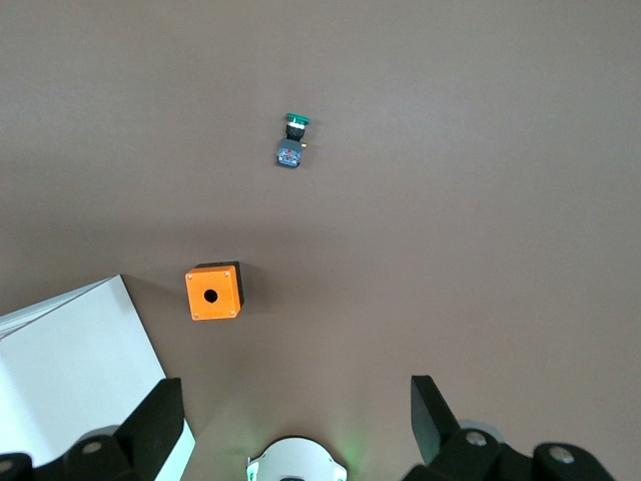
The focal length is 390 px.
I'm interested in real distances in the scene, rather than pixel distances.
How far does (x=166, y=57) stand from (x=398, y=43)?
0.36 meters

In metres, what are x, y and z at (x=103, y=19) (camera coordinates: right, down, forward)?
(-0.336, -0.341, 0.588)

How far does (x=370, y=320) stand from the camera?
0.68 meters

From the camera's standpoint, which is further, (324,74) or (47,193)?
(47,193)

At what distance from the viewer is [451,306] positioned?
0.67 metres

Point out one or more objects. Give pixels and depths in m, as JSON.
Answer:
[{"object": "button", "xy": [292, 141], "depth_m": 0.598}, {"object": "cabinet", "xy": [70, 360], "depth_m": 0.493}, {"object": "orange box", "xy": [212, 293], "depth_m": 0.619}]

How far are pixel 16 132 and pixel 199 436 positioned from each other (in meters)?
0.62

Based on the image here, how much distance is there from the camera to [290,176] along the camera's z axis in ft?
2.07

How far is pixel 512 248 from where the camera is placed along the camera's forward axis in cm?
64.3

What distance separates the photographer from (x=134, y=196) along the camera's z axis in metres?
0.64

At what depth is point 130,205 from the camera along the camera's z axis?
646 mm

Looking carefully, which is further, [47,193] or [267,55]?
[47,193]

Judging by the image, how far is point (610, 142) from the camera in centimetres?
60.4

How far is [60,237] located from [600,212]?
35.65 inches

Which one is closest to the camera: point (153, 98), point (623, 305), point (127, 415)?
point (127, 415)

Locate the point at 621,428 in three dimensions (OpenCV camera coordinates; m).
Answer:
(0.547, 0.341, 0.705)

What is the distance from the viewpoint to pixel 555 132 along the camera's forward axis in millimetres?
603

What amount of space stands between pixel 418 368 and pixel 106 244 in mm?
586
